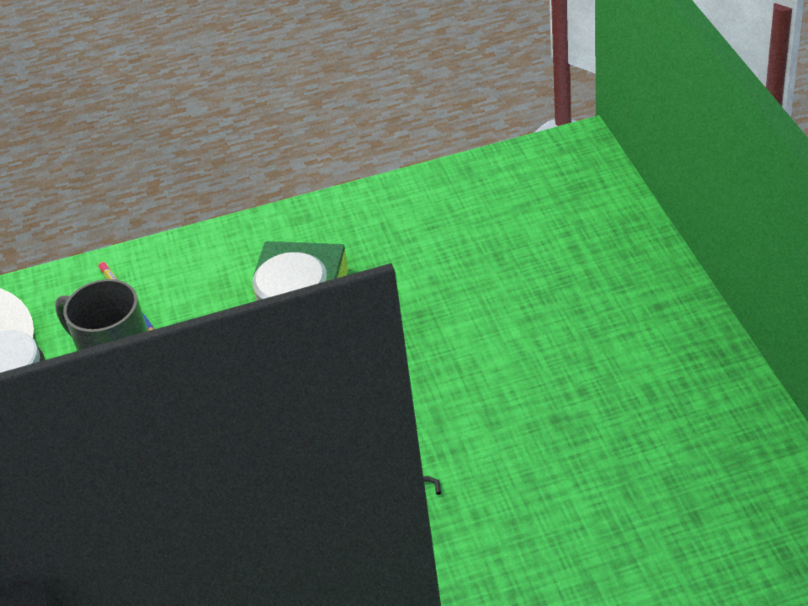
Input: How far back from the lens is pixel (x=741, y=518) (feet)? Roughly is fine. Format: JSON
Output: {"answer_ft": 4}
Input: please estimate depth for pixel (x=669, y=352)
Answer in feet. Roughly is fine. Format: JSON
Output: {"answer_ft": 5}
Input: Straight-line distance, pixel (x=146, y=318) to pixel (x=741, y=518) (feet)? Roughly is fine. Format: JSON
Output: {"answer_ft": 2}
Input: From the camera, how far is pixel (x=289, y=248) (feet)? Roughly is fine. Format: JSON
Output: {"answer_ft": 5}
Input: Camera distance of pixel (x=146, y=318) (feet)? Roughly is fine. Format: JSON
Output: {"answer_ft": 5}
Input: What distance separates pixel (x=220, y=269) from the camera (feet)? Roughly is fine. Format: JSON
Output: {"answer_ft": 5}
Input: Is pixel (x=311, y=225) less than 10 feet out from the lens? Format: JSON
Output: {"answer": true}
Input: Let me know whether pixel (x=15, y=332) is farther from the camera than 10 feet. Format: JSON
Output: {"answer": false}
